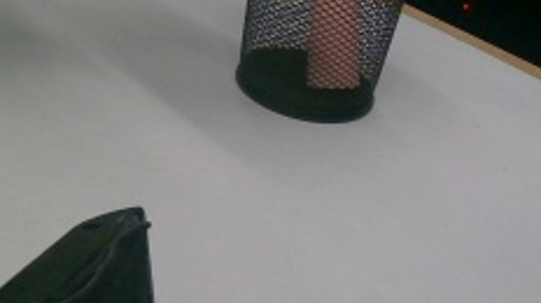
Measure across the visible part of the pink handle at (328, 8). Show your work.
Physical size ≈ 2.1 cm
Edges: (313, 8), (357, 8)
Apparent size = 357 − 313 = 44 px
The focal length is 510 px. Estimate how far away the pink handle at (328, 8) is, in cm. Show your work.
Distance from the camera = focal length × physical size ÷ apparent size = 510 × 2.1 ÷ 44 = 24.3 cm
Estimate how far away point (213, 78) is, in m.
0.290
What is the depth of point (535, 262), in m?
0.218
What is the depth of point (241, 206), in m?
0.208
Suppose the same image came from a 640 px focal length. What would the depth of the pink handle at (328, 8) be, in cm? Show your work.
Distance from the camera = focal length × physical size ÷ apparent size = 640 × 2.1 ÷ 44 = 30.5 cm
